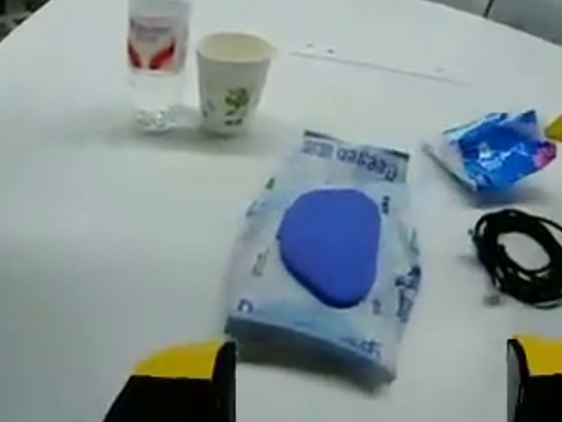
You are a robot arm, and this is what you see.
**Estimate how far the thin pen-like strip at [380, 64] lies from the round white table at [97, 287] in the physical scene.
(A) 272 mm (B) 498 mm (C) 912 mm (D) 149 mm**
B

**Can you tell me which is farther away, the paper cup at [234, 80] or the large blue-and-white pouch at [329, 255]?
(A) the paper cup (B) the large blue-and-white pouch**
A

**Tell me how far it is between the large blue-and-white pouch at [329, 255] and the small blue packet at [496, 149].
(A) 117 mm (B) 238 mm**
B

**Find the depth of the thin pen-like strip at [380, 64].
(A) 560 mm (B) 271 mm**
A

